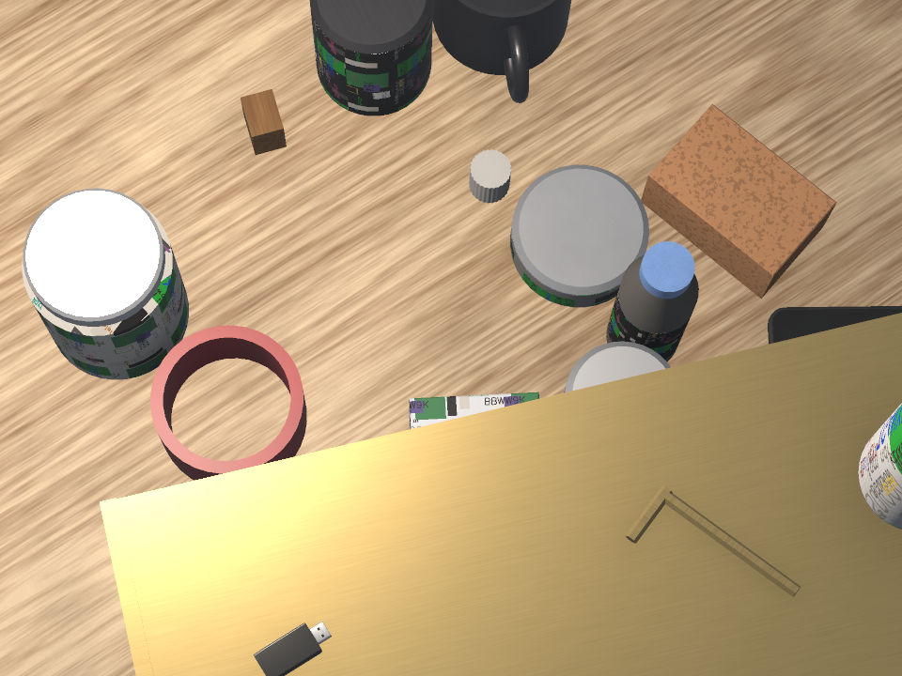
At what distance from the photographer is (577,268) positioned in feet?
4.485

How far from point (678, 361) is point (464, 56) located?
0.782ft

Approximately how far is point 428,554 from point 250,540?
0.082m

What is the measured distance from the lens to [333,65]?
4.482 feet

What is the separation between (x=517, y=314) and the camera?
1395 millimetres

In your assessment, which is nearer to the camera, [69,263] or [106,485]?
[69,263]

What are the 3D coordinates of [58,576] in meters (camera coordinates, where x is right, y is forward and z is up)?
(-0.237, 1.345, -0.144)

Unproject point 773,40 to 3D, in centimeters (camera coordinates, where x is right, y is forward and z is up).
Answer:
(21.0, 144.8, 19.3)

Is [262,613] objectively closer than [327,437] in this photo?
Yes

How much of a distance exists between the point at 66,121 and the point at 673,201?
390 millimetres

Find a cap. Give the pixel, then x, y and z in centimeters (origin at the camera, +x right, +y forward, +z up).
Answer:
[489,176], at (2.4, 138.9, 10.1)

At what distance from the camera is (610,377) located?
1259mm

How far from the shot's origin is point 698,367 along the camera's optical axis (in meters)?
1.048

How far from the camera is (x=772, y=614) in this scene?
40.06 inches

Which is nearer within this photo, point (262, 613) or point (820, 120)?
point (262, 613)

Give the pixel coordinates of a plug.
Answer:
[292,650]

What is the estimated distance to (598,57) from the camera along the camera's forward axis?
1.442m

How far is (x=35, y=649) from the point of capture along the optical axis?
52.49 inches

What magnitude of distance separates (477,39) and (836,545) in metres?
0.488
